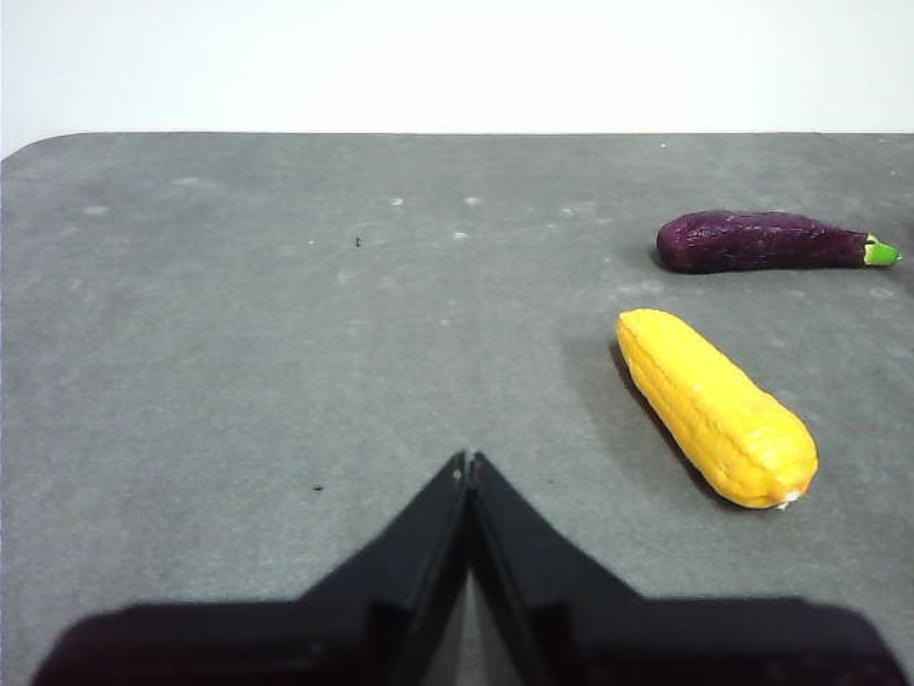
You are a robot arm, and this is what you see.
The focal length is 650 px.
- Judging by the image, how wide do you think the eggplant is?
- approx. 0.038 m
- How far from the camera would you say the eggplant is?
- approx. 0.439 m
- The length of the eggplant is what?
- approx. 0.155 m
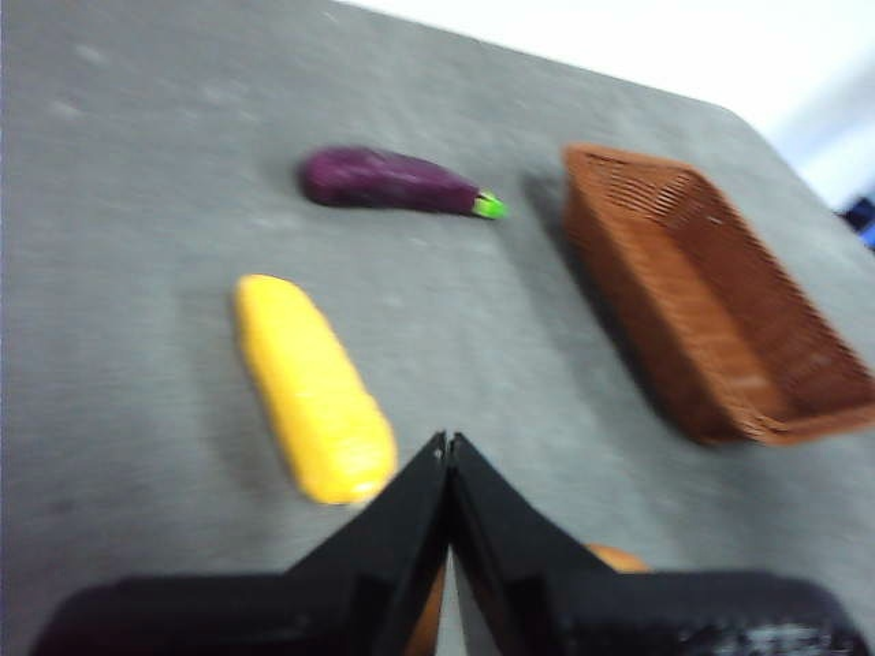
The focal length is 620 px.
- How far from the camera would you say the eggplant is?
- approx. 0.420 m
